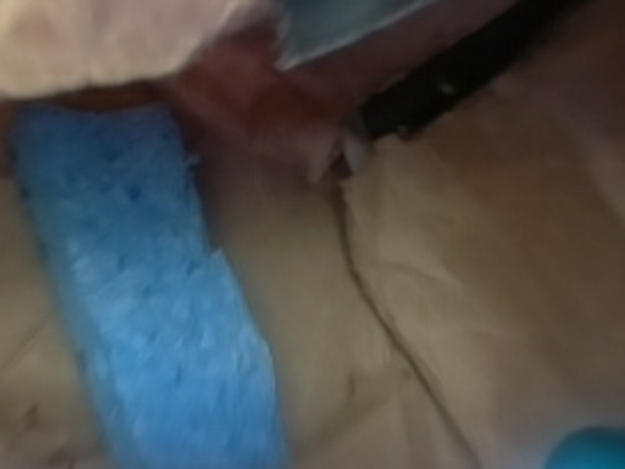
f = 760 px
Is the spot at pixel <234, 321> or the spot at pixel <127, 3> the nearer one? The spot at pixel <127, 3>.
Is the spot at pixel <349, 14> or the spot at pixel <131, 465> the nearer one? The spot at pixel <349, 14>.
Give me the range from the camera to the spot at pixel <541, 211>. About 12.1 cm.
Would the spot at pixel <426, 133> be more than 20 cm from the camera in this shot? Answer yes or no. No.
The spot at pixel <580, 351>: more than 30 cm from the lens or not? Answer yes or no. No.
